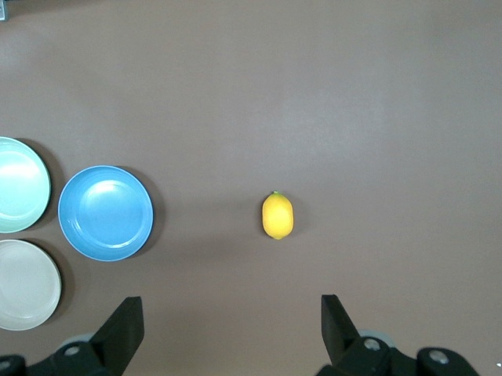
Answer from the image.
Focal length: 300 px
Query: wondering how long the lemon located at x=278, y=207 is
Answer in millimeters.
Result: It's 89 millimeters long.
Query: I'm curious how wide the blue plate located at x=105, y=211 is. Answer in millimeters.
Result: Roughly 193 millimeters.
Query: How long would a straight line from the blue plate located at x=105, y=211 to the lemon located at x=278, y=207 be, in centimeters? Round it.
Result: 36 centimeters or so.
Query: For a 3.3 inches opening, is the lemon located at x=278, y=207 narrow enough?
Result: yes
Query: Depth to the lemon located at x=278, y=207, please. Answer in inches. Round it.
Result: About 22 inches from the camera.
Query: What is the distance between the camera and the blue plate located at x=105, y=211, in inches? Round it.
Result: I'd say 25 inches.
